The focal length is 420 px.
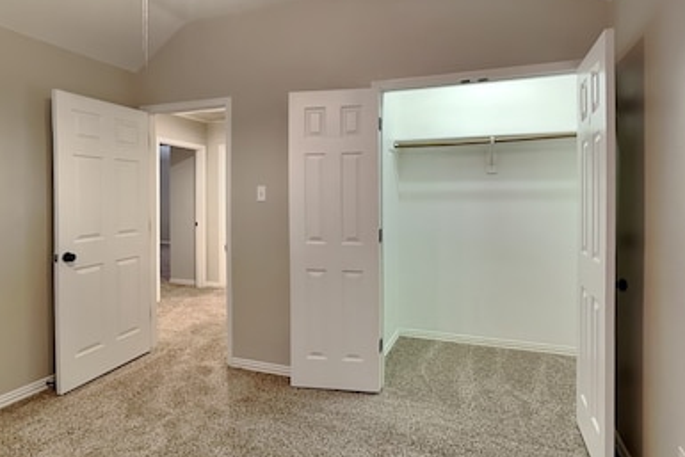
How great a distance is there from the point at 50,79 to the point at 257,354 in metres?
2.39

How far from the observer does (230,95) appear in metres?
3.06

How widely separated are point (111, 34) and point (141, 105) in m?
0.58

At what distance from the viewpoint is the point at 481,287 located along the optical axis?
140 inches

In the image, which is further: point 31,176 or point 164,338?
point 164,338

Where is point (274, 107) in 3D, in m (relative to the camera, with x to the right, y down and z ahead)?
(-0.48, -0.87, 2.95)

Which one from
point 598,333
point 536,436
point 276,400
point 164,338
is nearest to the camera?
point 598,333

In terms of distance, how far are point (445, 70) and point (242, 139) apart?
1.49m

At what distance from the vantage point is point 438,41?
8.40 ft

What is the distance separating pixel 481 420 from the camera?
2426 mm

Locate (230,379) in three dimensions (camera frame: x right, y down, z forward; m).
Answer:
(-0.79, 1.05, 2.99)

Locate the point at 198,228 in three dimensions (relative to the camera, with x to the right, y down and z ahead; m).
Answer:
(-2.08, -0.02, 6.04)

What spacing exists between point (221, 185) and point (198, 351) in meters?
3.01

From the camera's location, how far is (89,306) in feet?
9.55

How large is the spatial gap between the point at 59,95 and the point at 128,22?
74cm

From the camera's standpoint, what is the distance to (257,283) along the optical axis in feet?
10.2

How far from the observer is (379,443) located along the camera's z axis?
2.22 m

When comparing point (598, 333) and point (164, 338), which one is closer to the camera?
point (598, 333)

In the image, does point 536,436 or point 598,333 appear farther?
point 536,436

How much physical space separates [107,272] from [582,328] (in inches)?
121

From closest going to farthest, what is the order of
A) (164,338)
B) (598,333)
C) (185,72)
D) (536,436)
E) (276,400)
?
(598,333) < (536,436) < (276,400) < (185,72) < (164,338)

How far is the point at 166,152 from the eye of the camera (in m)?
6.90

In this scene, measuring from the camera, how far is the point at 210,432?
2.31 m
